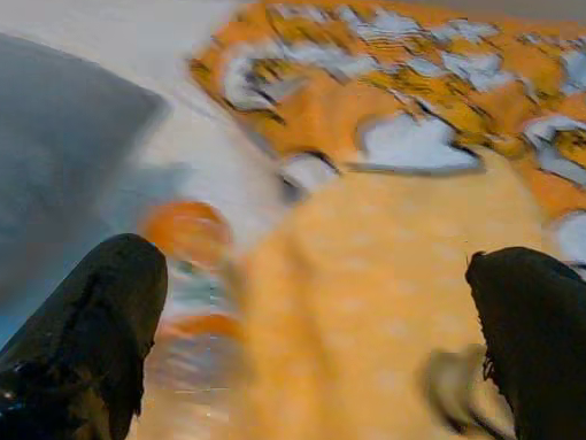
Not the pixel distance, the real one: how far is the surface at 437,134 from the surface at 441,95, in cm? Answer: About 27.2 cm
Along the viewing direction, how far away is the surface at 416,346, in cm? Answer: About 22.5 cm
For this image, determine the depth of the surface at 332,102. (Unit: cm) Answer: About 42.3 cm
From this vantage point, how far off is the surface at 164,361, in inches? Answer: About 9.2 in
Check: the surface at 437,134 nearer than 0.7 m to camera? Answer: Yes
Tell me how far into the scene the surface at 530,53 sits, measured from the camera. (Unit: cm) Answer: About 80.7 cm
